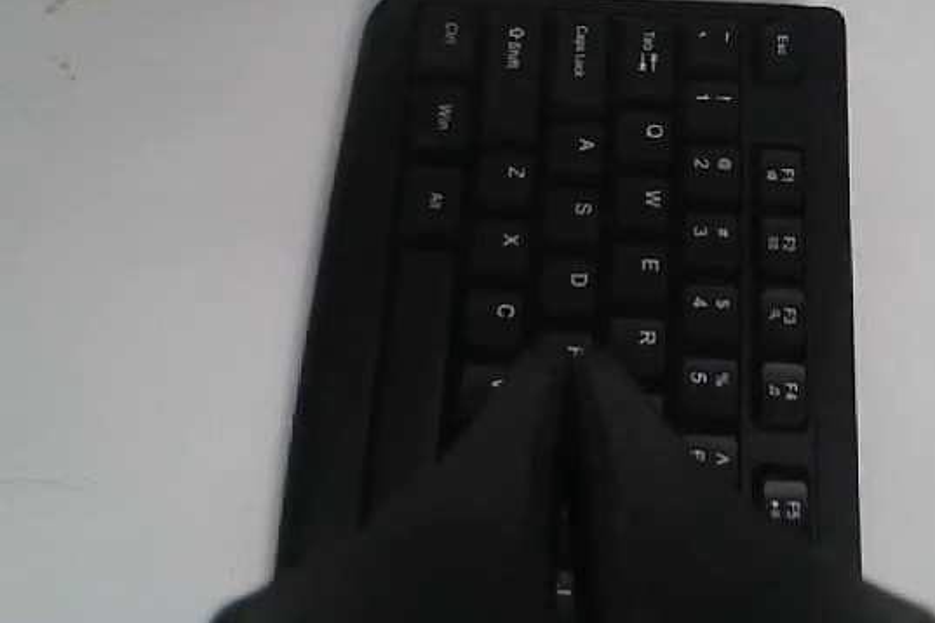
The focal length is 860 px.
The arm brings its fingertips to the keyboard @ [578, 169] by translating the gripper one centimetre right, zero centimetres up and twelve centimetres forward.
